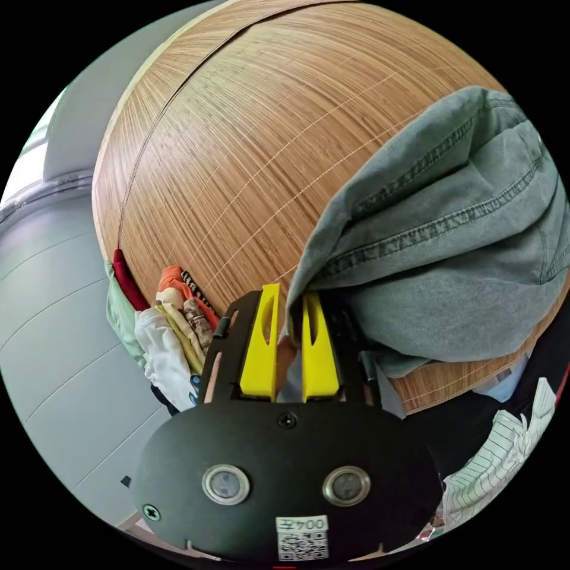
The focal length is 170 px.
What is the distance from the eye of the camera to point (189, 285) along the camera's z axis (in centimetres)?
25.1
